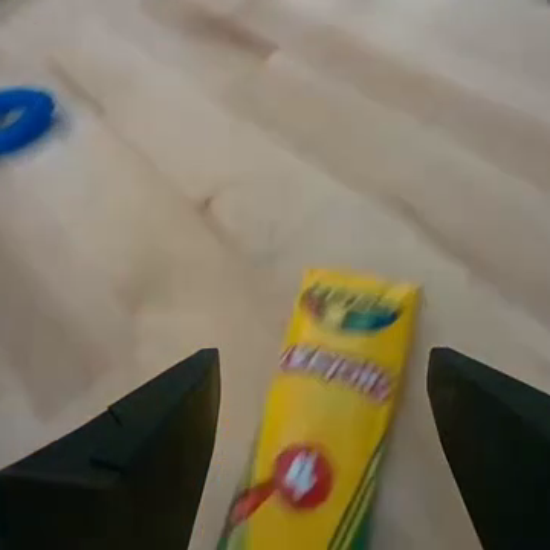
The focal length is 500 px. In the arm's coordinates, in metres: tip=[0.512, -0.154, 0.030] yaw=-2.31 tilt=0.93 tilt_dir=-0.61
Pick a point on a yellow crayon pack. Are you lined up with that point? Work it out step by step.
Yellow crayon pack: pixel (300, 506)
Spot straight below the gripper: (336, 395)
Offset right in the image ≈ -0.010 m
Offset up in the image ≈ -0.026 m
Image right, in the arm's axes = (cos(yaw), sin(yaw)) = (cos(-2.31), sin(-2.31)) = (-0.674, -0.739)
Image up, in the arm's axes = (-sin(yaw), cos(yaw)) = (0.739, -0.674)
Move = offset right × image right + offset up × image up = -0.010 × (-0.674, -0.739) + (-0.026) × (0.739, -0.674) = (-0.012, 0.025) m
New position = tip + move = (0.512, -0.154) + (-0.012, 0.025) = (0.500, -0.129) m
Distance to move = √((-0.012)² + 0.025²) = 0.028 m
Lined up (within 0.02 m)? 0.028 ≥ 0.02, so no
